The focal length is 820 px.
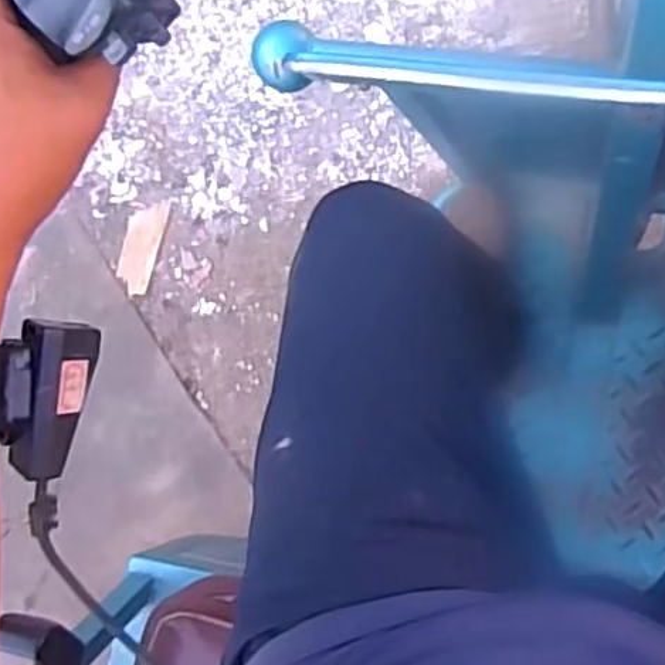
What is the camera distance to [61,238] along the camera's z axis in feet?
4.498

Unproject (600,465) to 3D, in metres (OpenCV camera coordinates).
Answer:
(0.305, 0.150, 0.908)

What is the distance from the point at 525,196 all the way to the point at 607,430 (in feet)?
0.924

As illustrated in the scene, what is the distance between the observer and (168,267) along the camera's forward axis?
1.343m

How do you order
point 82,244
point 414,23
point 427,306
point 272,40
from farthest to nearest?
point 82,244, point 414,23, point 272,40, point 427,306

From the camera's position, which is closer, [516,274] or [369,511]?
[369,511]

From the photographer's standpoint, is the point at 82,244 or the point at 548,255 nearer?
the point at 548,255

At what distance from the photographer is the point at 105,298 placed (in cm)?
134.6

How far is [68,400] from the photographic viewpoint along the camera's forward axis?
0.392 metres

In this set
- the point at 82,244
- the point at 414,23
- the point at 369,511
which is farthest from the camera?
the point at 82,244

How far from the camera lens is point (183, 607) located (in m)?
0.624

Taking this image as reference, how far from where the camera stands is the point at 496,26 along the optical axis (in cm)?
120.4

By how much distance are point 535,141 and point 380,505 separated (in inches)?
21.11

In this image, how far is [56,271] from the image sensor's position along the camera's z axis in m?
1.372

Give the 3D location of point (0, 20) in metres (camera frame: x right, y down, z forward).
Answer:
(-0.128, -0.123, 0.337)

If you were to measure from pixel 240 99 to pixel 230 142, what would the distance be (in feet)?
0.230

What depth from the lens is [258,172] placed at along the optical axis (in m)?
1.311

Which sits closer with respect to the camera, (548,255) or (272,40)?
(272,40)

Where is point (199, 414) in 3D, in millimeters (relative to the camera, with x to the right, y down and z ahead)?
(-199, 124, 1307)

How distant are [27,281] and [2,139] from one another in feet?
3.501

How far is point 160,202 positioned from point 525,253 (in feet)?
2.209

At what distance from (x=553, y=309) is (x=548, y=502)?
8.50 inches

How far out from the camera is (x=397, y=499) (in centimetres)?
46.7
